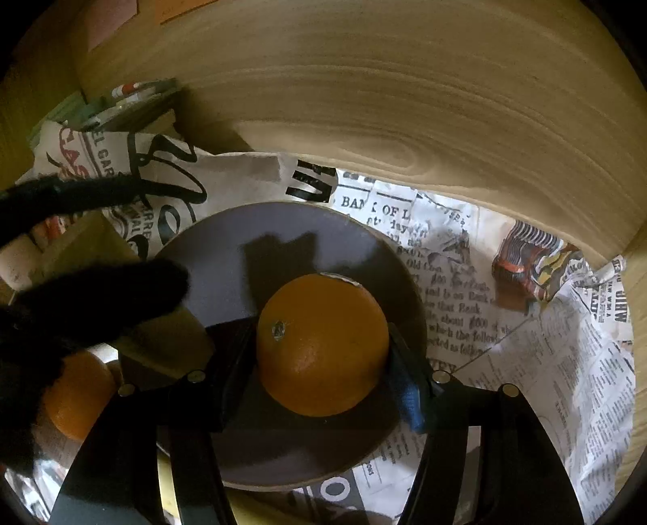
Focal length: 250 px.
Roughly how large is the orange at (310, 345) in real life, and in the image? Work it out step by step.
Actual size ≈ 5.3 cm
Endpoints: (256, 345), (388, 345)
Size in pixels = 388 - 256 = 132 px
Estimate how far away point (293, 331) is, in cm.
8.9
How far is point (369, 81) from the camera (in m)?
0.143
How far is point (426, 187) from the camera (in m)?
0.193
